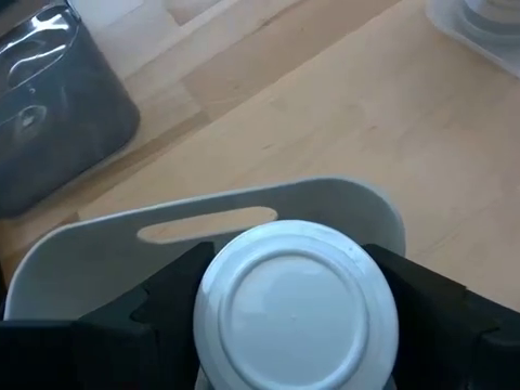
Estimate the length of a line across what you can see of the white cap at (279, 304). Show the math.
Actual span ~ 4.3 cm
Opposite edges: (195, 305), (394, 304)
Span in pixels = sqrt((394 - 195)**2 + (305 - 304)**2) = 199 px
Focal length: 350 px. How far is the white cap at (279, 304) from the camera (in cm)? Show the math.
Distance = focal length * actual span / span in pixels = 350 * 4.3 / 199 = 7.6 cm
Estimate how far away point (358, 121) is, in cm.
22.0
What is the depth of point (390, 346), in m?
0.071
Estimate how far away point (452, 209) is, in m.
0.190
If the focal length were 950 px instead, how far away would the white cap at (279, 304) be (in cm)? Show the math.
Distance = focal length * actual span / span in pixels = 950 * 4.3 / 199 = 20.5 cm
